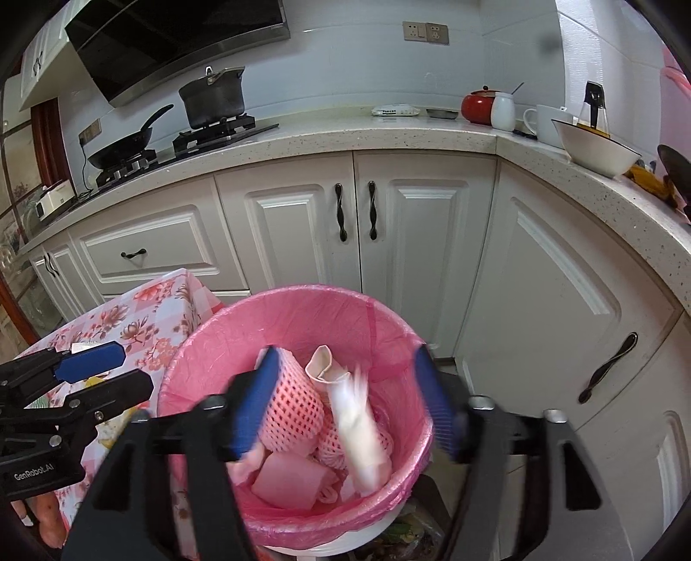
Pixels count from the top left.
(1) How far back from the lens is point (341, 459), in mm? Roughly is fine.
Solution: Depth: 272 mm.
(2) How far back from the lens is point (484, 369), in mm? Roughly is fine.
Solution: Depth: 593 mm.
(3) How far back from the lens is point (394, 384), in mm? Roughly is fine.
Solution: Depth: 269 mm.
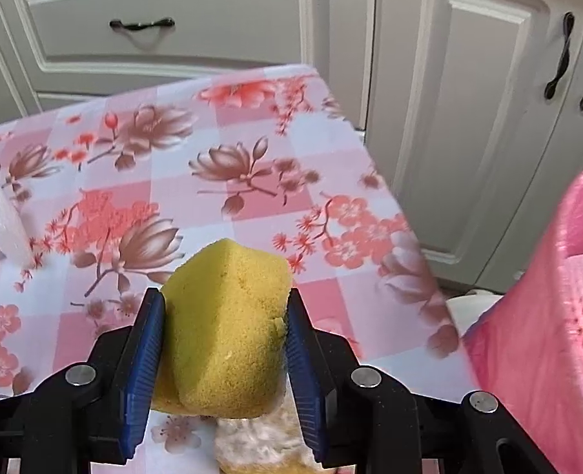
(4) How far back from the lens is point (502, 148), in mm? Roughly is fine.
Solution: Depth: 545 mm.
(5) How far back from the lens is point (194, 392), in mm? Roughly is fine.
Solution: Depth: 96 mm.
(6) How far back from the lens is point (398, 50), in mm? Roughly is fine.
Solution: Depth: 484 mm.
